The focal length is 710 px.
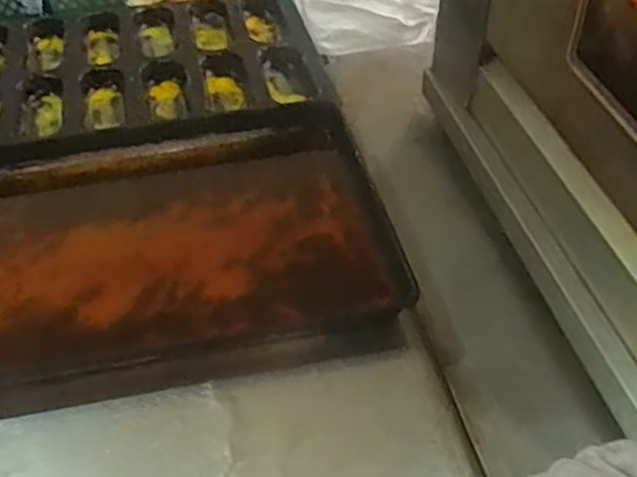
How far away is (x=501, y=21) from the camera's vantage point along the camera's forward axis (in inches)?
36.82

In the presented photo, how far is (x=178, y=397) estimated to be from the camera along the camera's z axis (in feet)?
2.44

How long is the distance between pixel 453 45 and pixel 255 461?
2.274 ft

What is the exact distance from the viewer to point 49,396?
2.425ft

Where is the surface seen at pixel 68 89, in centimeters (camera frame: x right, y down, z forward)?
(-40.1, -23.6, 114.0)

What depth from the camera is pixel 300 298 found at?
83.6 cm

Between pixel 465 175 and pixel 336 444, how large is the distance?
0.49 m

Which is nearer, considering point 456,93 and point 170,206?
point 170,206

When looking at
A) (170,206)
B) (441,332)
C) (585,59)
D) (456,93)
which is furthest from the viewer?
(456,93)

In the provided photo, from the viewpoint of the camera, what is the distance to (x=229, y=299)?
84.1 centimetres

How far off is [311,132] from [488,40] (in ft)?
0.90

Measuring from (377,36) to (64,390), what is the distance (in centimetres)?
96.3

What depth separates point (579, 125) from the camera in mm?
797

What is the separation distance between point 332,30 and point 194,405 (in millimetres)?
895

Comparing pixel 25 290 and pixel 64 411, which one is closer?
pixel 64 411

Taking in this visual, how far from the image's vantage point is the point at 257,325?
0.81m

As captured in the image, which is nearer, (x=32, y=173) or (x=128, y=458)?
(x=128, y=458)

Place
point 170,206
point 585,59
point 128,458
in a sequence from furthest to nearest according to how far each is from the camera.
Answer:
point 170,206
point 585,59
point 128,458

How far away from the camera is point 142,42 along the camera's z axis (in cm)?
128.9

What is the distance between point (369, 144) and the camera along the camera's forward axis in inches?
43.16

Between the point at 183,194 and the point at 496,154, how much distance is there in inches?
17.12

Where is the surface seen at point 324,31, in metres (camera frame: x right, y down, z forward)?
(0.011, -0.396, 1.404)

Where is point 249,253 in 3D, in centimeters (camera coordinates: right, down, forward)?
(-8.8, 2.0, 89.8)
